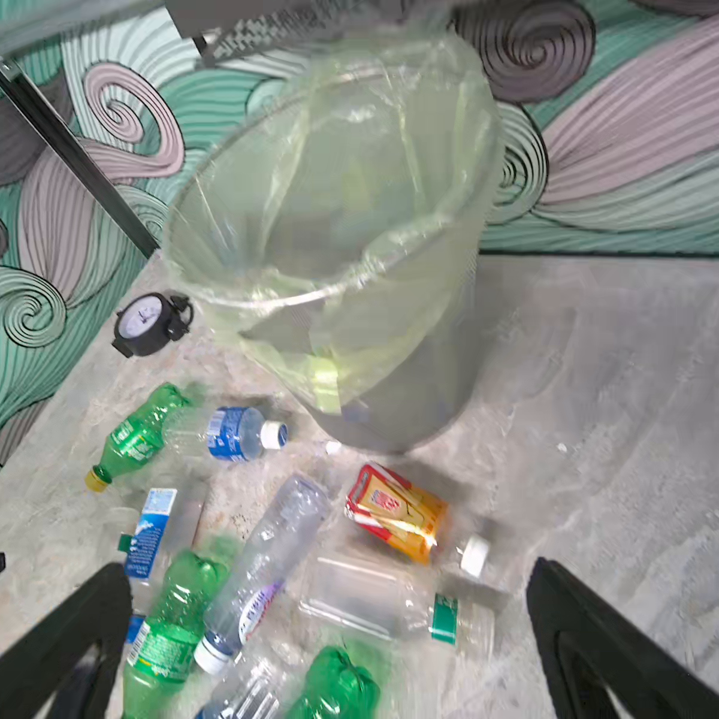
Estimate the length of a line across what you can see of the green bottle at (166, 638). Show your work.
Physical span ≈ 5.5 cm
Edge pixels: (141, 628), (194, 650)
Apparent span = √((194 - 141)² + (650 - 628)²) = 57 px
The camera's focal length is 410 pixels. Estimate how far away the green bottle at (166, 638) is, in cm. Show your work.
Distance from the camera = focal length × physical span / apparent span = 410 × 5.5 / 57 = 39.6 cm
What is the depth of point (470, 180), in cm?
23.9
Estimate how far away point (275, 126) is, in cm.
38.9
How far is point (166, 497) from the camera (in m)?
0.47
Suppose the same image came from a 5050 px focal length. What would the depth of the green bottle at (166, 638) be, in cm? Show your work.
Distance from the camera = focal length × physical span / apparent span = 5050 × 5.5 / 57 = 487.3 cm
